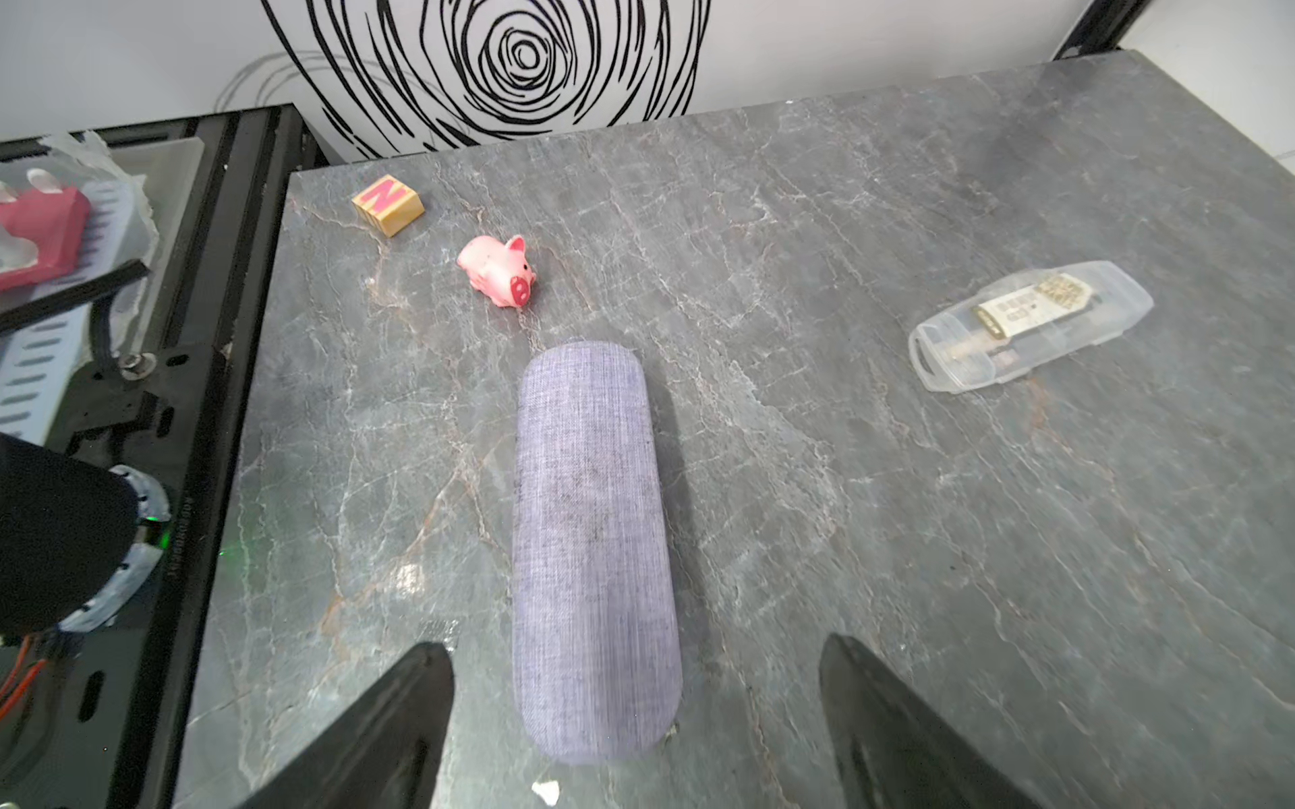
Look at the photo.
The lettered wooden block has a width of 3.2 cm.
Along the camera's viewing axis, the purple-grey fabric case is 17.3 cm out.
The physical width of the pink pig toy comes out to 3.4 cm.
